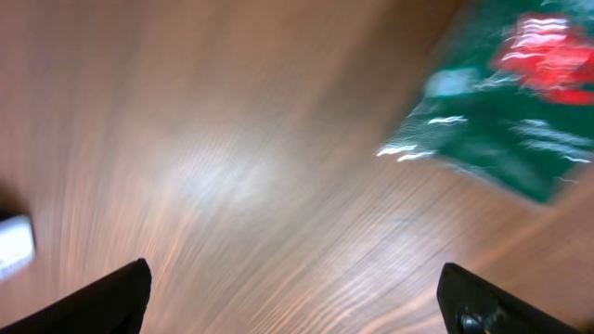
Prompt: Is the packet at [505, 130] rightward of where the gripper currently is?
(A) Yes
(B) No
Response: (A) Yes

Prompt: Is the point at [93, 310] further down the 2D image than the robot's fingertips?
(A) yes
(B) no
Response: (A) yes

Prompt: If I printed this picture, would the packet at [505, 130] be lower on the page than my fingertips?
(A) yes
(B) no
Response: (B) no

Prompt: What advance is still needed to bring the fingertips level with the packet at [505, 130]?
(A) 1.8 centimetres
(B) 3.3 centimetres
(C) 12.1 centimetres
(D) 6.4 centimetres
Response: (C) 12.1 centimetres

